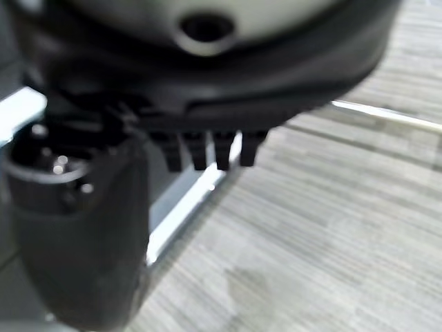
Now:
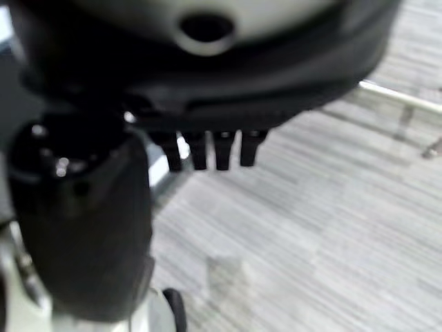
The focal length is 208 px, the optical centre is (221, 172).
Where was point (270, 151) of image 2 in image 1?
[291, 188]
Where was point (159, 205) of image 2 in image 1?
[177, 251]
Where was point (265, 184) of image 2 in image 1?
[289, 226]
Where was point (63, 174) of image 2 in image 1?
moved
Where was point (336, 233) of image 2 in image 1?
[378, 287]
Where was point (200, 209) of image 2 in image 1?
[220, 257]
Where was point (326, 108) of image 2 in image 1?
[351, 138]
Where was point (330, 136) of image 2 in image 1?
[359, 169]
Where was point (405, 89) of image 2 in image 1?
[437, 112]
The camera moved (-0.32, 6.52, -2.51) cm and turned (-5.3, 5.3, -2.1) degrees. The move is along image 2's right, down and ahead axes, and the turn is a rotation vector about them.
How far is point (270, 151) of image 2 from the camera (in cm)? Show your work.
Match in image 1: (291, 188)
Lens distortion: small
Without the rotation = (291, 188) rotated by (5.3, -5.3, 2.1) degrees = (270, 171)
Shift in y = 171 - 151 = 20 px
Pixels from centre = 171 - 172 = -1 px
Depth = (focal length * move down - pixels from centre * move ahead) / shift = (208 * 6.52 - (-1) * (-2.51)) / 20 = (1356.16 - 2.51) / 20 = 1353.65 / 20 = 67.7 cm
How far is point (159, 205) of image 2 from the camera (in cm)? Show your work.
Match in image 1: (177, 251)
Lens distortion: small
Without the rotation = (177, 251) rotated by (5.3, -5.3, 2.1) degrees = (156, 229)
Shift in y = 229 - 205 = 24 px
Pixels from centre = 229 - 172 = 57 px
Depth = (focal length * move down - pixels from centre * move ahead) / shift = (208 * 6.52 - 57 * (-2.51)) / 24 = (1356.16 - (-143.07)) / 24 = 1499.23 / 24 = 62.5 cm
